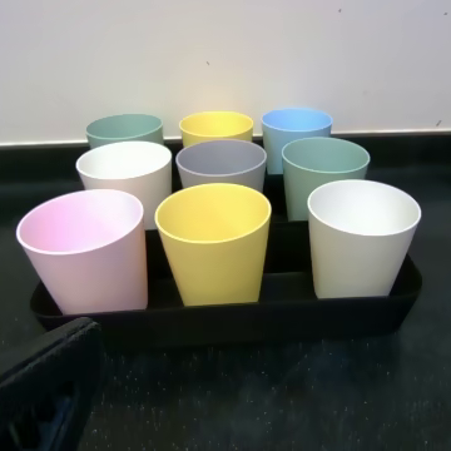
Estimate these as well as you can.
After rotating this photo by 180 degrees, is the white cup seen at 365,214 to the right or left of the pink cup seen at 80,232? Left
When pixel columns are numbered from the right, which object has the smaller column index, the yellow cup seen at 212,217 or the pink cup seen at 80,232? The yellow cup
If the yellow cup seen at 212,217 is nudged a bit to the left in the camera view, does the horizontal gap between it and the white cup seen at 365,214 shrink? No
